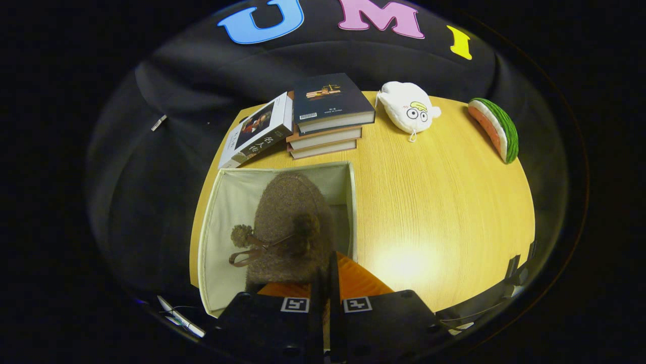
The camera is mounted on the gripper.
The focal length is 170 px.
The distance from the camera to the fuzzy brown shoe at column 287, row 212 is 143 mm.
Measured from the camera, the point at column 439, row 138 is 383 mm away.
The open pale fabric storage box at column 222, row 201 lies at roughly 231 mm from the camera.
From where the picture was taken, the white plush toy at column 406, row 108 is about 338 mm away.
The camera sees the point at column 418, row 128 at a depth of 359 mm.
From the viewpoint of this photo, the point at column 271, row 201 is 150 mm away.
